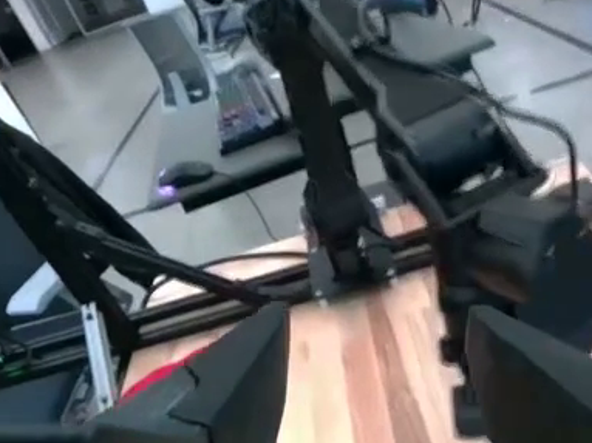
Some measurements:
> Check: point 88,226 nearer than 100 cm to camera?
yes
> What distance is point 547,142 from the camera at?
236.6 cm
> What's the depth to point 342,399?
58.2 cm
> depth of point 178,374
7.2 cm
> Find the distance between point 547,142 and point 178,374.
264.3 cm
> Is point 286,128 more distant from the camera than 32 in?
yes
